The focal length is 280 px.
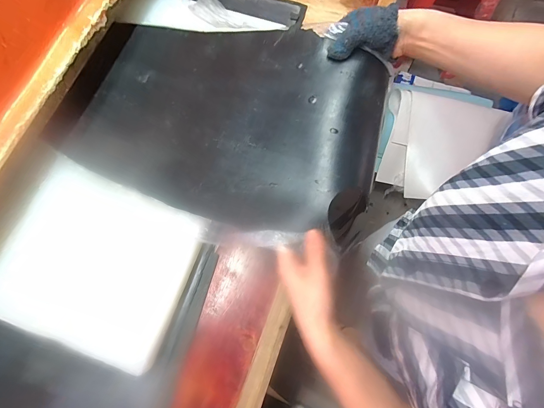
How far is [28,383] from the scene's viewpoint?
1.351 ft

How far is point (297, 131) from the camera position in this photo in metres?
0.396

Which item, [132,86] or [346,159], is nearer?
[346,159]

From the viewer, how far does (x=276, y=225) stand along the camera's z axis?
0.352 meters

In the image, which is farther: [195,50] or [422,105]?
[422,105]

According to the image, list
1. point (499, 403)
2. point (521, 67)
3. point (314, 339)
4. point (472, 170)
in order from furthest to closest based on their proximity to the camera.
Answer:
point (521, 67) > point (314, 339) > point (472, 170) > point (499, 403)

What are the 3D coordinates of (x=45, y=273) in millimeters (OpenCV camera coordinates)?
(-329, 100, 408)

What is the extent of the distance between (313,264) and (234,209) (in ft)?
0.436

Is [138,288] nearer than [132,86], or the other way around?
[138,288]

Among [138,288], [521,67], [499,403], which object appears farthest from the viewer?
[138,288]

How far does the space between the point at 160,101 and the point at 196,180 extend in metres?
0.162

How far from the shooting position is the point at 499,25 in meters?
0.332

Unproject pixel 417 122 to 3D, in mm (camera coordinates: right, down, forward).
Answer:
(624, -350, 1194)

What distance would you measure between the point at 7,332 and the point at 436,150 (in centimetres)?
141.9

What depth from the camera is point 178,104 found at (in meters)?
0.459

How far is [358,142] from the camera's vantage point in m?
0.397

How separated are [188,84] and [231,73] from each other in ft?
0.246

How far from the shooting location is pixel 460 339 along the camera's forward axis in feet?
0.683

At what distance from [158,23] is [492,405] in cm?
71.8

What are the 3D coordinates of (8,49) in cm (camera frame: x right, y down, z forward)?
(-33.0, -19.4, 34.9)

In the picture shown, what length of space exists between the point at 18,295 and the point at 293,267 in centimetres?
37.9

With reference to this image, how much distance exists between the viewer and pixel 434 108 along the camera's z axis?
3.913 feet

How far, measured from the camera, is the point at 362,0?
0.590m
